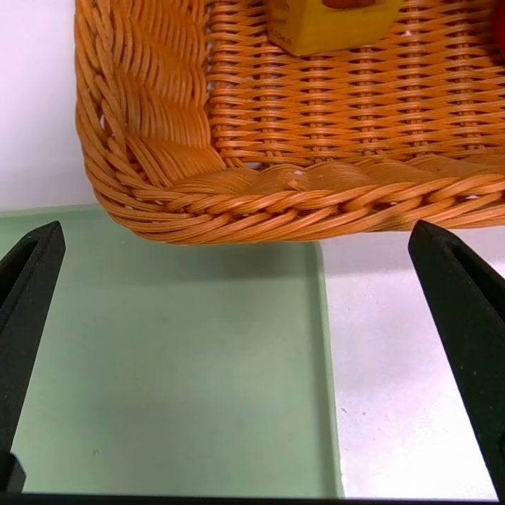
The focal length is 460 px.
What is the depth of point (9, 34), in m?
0.262
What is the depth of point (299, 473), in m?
0.211
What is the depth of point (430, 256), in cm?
11.6
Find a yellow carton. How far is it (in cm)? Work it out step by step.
Position in the image: (312, 25)
Edges: (268, 27), (388, 27)
Span in the image = 388 - 268 = 120 px
Real span ≈ 5.3 cm
Depth = focal length * real span / span in the image = 460 * 5.3 / 120 = 20.3 cm
